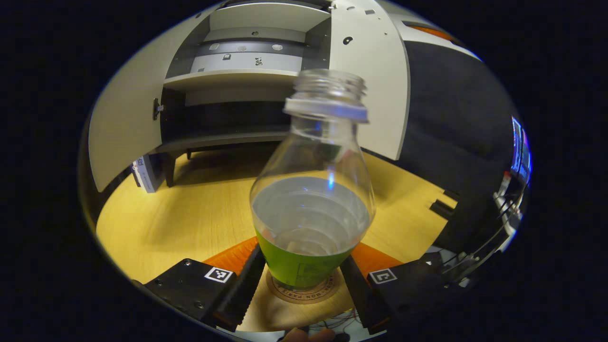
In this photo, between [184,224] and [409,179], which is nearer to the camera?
[184,224]

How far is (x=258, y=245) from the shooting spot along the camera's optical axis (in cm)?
11.6

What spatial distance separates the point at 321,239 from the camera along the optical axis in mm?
62

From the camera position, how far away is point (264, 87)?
18.56 inches

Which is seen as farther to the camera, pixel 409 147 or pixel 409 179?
pixel 409 147

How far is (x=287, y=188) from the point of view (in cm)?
6.7

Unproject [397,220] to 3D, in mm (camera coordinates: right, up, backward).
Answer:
(196, -110, -257)

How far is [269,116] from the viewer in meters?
0.559

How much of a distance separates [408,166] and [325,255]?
1.006 m

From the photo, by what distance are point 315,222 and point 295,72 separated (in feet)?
1.258

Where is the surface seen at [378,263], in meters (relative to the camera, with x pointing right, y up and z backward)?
(0.056, -0.075, -0.083)

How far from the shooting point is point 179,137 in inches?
12.61

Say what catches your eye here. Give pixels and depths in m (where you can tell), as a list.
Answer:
- wooden table [180,213]: 0.215 m
- coaster [306,294]
- bottle [311,209]: 0.064 m

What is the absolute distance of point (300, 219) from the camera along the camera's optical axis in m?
0.063

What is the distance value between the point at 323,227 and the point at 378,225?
9.51 inches

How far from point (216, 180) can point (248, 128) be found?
0.230 metres

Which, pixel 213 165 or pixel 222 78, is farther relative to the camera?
pixel 213 165

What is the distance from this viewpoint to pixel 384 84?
0.211 metres
